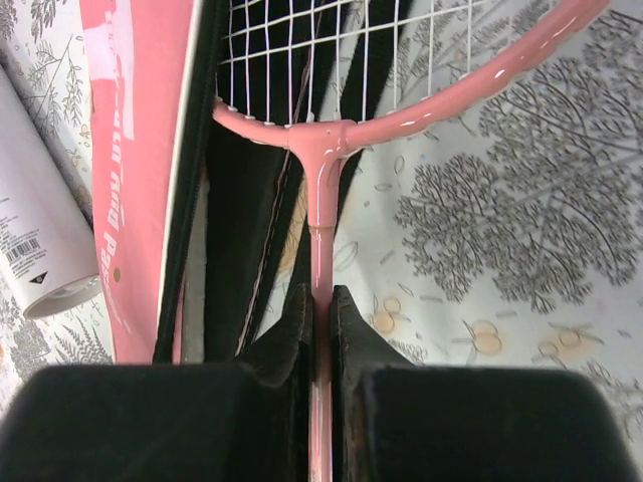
(1) How far away from the viewer does the spot at (462, 350) sit, in mm? Return JSON.
Solution: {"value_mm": 171}
(2) which of the spot at (627, 16) and the spot at (587, 322) does the camera see from farther away
Return JSON.
Solution: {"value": "spot at (587, 322)"}
(3) I'd like the distance from the camera to the spot at (615, 153). In mm, please. Return JSON.
Solution: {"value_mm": 125}
(4) Estimate how far from the lens the spot at (613, 203) is. In mm, please. Return JSON.
Solution: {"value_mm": 129}
(5) What's the camera depth reading for the spot at (403, 315), in mm? Return JSON.
Solution: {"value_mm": 182}
(6) What's the depth to the spot at (303, 290), in mm? Return JSON.
Solution: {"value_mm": 137}
